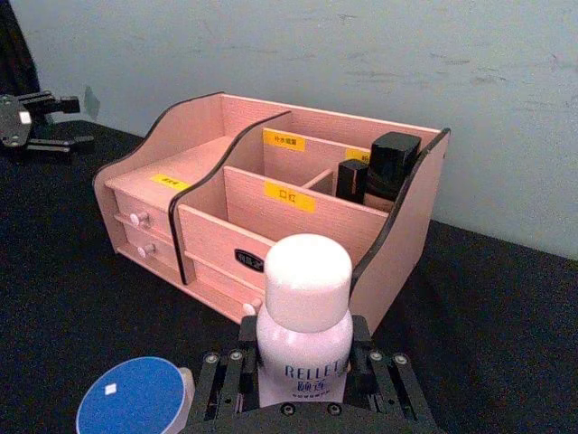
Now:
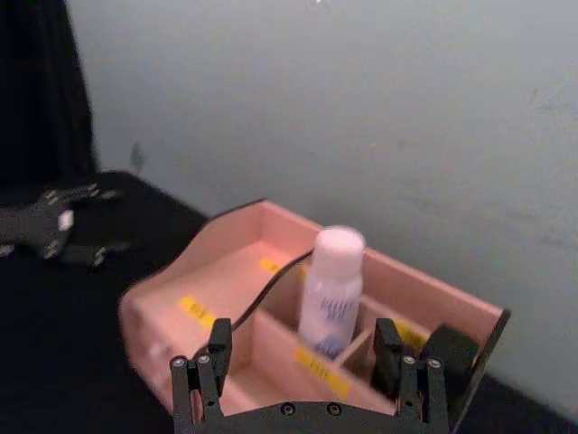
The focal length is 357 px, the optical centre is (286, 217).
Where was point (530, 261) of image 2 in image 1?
[467, 104]
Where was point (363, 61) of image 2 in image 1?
out of view
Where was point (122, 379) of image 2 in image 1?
[107, 262]
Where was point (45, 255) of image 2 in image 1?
[8, 145]
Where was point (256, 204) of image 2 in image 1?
[214, 95]
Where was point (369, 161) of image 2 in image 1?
[317, 43]
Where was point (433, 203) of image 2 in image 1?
[379, 70]
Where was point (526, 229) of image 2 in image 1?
[460, 73]
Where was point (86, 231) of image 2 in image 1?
[48, 166]
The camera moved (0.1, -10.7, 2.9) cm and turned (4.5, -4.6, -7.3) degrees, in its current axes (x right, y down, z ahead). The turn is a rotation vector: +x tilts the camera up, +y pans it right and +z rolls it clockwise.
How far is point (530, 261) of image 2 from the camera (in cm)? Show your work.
Match in image 1: (467, 104)
Lens distortion: small
Without the rotation = (467, 104) rotated by (-4.5, 4.6, 7.3) degrees = (512, 156)
Disparity in y = 156 - 261 = -105 px
Pixels from centre = 156 - 217 = -61 px
Depth = (focal length * move down - pixels from centre * move ahead) / disparity = (357 * (-10.7) - (-61) * 2.9) / (-105) = (-3819.9 - (-176.9)) / (-105) = -3643 / (-105) = 34.7 cm
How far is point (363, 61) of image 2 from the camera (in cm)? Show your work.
Match in image 1: out of view, so can't triangulate
Depth ~ 38.8 cm
